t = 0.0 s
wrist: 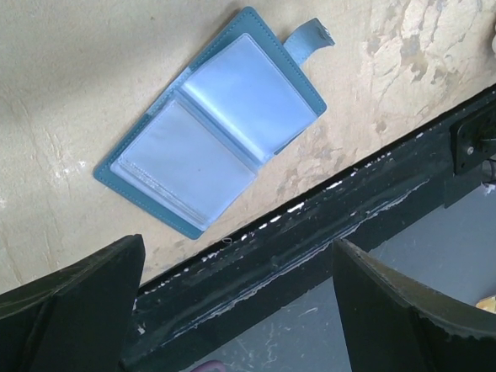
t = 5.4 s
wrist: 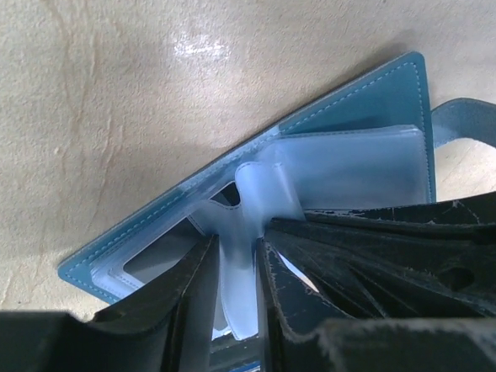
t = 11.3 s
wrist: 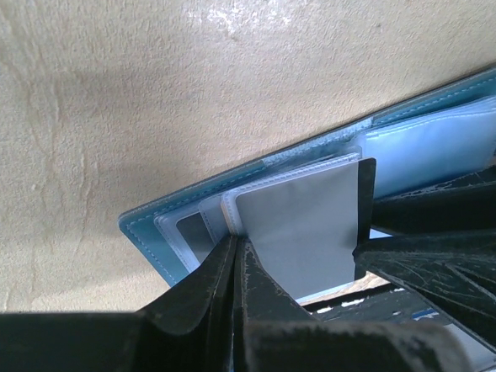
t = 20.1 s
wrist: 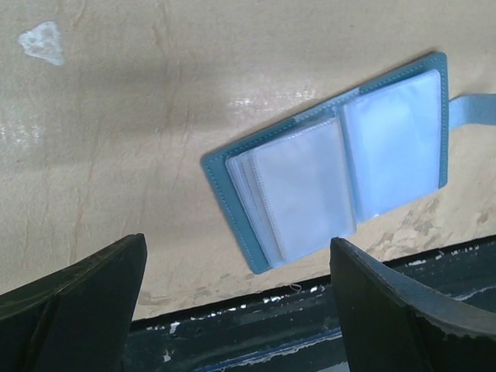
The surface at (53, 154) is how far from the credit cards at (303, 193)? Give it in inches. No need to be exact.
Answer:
Close to 5 inches.
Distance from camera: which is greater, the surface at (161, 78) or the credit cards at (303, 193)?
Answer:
It would be the credit cards at (303, 193).
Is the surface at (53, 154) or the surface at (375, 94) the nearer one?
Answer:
The surface at (53, 154), by the look of it.
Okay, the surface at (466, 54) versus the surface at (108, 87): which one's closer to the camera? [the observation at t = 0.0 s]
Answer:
It's the surface at (108, 87).
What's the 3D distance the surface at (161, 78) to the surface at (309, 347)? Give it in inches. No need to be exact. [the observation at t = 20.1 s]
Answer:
Straight line: 10 inches.
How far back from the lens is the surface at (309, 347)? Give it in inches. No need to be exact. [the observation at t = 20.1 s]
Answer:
Looks like 13 inches.
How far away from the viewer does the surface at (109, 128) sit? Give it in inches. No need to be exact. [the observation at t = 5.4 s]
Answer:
The camera is 4 inches from the surface at (109, 128).
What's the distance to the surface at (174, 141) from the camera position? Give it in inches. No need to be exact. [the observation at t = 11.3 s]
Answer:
It's about 5 inches away.
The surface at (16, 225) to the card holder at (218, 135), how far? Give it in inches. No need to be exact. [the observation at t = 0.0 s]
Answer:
approx 6 inches
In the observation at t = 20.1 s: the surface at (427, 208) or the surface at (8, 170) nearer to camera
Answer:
Looks like the surface at (8, 170).
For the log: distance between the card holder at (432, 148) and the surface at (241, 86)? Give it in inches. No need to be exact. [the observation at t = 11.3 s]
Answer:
Estimated: 3 inches.
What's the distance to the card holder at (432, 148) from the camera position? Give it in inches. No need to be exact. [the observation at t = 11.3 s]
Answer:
Roughly 6 inches.
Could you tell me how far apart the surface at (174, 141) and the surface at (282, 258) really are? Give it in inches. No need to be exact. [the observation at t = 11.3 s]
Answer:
About 3 inches.
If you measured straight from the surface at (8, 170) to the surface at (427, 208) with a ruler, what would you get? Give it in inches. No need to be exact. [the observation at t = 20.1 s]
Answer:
About 11 inches apart.
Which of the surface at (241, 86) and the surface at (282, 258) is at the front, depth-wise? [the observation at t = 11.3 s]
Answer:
The surface at (241, 86) is in front.
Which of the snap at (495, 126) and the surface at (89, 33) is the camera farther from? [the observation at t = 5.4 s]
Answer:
It's the snap at (495, 126).
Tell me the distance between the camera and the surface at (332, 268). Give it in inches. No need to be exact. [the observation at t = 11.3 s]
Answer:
Looks like 7 inches.
